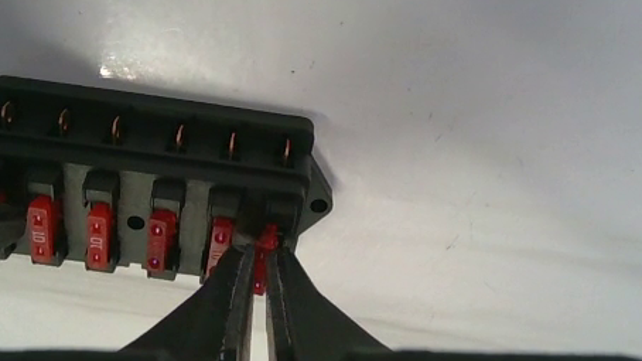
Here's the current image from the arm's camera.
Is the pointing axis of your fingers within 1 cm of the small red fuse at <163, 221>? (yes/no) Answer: No.
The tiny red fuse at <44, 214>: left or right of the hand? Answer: Left.
